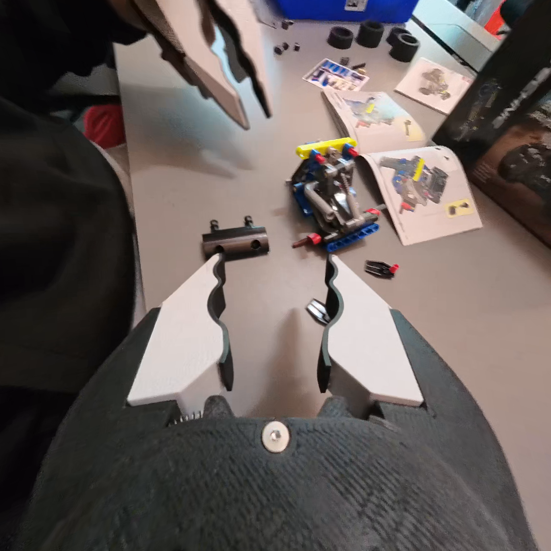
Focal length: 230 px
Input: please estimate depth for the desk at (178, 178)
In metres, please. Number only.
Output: 0.238
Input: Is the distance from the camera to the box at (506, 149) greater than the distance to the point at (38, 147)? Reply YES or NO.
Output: YES.
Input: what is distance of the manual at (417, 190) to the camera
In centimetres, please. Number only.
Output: 25.3
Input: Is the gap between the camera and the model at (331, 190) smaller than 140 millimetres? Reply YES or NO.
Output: NO.
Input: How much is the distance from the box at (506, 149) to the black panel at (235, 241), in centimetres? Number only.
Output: 30.7
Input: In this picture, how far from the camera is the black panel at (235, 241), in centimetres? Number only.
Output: 20.0
